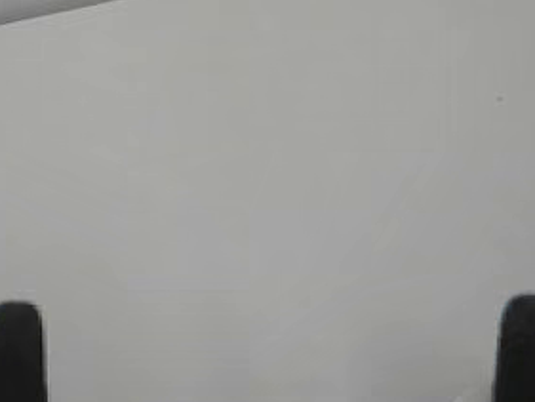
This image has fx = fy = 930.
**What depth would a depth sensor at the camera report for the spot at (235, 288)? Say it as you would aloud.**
Forty-four centimetres

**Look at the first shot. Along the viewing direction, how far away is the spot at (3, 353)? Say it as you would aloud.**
Ten centimetres

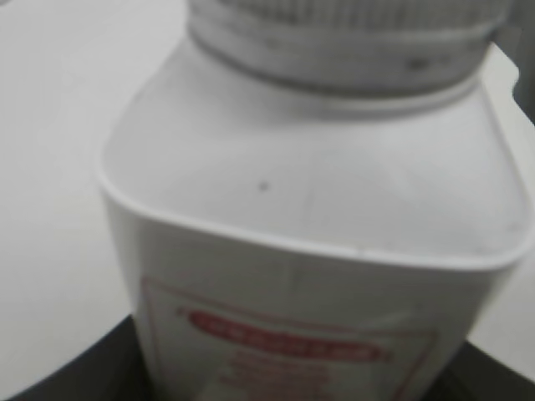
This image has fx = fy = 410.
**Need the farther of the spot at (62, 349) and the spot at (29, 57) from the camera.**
The spot at (29, 57)

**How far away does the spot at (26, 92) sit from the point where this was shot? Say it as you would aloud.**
Thirty-five centimetres

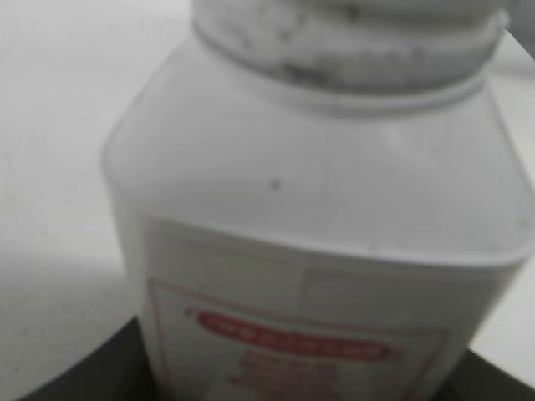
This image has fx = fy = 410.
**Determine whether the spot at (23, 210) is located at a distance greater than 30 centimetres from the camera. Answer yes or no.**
No

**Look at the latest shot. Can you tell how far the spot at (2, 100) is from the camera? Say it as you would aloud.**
Twenty-two centimetres

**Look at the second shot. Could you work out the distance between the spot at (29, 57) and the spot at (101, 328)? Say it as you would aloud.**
Thirty-four centimetres

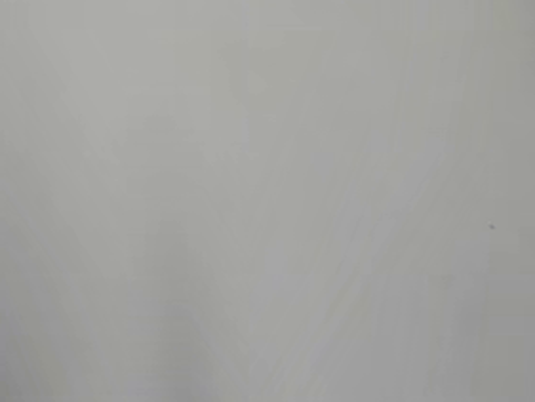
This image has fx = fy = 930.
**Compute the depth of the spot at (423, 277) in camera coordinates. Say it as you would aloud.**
Forty-one centimetres

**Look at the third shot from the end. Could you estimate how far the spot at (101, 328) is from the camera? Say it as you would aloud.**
Eighteen centimetres

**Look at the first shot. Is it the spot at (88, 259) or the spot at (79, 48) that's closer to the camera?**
The spot at (88, 259)

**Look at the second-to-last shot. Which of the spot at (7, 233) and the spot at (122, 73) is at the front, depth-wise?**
The spot at (7, 233)

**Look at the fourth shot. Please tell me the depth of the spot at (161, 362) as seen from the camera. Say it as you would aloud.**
Thirty-eight centimetres

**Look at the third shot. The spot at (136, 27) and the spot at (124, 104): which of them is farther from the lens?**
The spot at (136, 27)

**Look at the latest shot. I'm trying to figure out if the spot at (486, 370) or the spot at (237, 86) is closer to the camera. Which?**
The spot at (486, 370)

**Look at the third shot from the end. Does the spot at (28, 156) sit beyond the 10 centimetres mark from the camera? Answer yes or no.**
Yes

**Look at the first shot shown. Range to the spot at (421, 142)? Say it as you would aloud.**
Fifty centimetres

